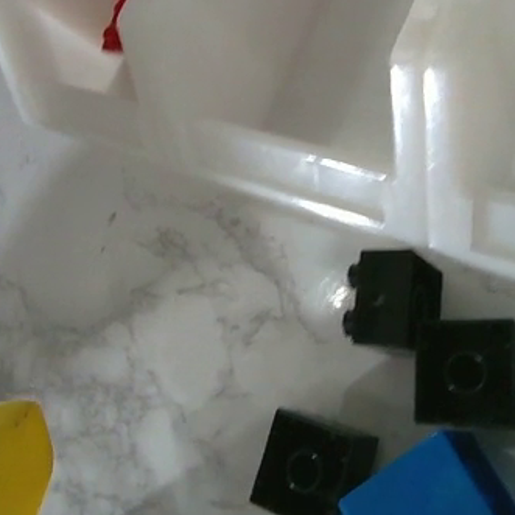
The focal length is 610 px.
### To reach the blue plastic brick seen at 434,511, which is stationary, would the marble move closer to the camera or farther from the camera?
closer

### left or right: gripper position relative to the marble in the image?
right

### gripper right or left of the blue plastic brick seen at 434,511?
left

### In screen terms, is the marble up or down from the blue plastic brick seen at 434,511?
up

